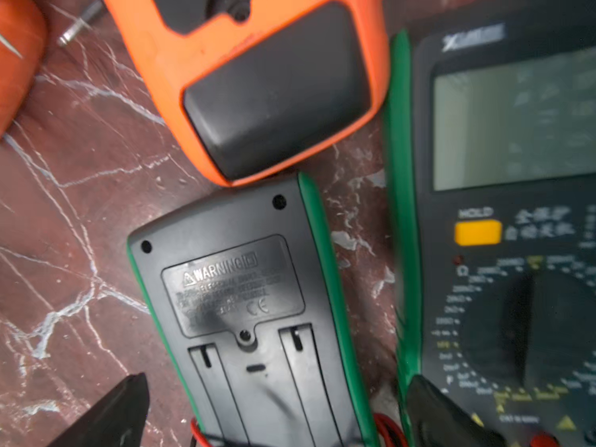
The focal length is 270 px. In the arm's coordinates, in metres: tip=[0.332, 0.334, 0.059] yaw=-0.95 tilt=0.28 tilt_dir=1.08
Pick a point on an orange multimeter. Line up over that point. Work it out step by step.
Orange multimeter: at (264, 75)
Spot straight below the gripper: (279, 355)
Offset right in the image ≈ -0.005 m
Offset up in the image ≈ 0.097 m
Image right, in the arm's axes = (cos(yaw), sin(yaw)) = (cos(-0.95), sin(-0.95)) = (0.582, -0.813)
Image up, in the arm's axes = (-sin(yaw), cos(yaw)) = (0.813, 0.582)
Move = offset right × image right + offset up × image up = -0.005 × (0.582, -0.813) + 0.097 × (0.813, 0.582) = (0.076, 0.061) m
Goal = tip + move = (0.332, 0.334) + (0.076, 0.061) = (0.408, 0.395) m
Length of the move = √(0.076² + 0.061²) = 0.097 m
Already lined up (within 0.02 m)? 0.097 ≥ 0.02, so no
